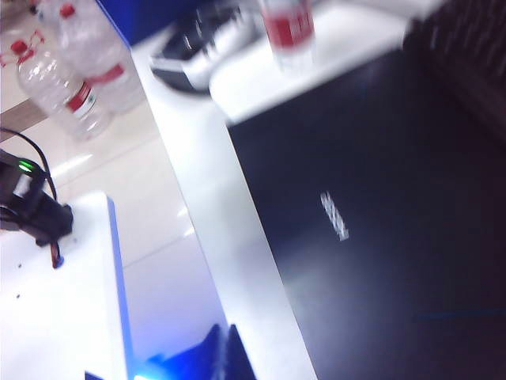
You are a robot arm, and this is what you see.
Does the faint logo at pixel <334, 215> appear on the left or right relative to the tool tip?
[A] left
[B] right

[B]

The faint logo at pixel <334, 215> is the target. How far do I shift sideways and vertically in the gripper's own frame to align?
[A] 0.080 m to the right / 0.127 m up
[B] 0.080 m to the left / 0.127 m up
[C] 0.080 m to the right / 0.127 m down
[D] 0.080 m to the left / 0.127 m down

[C]

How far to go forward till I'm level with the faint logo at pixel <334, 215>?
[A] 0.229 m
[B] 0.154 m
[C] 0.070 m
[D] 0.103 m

[A]

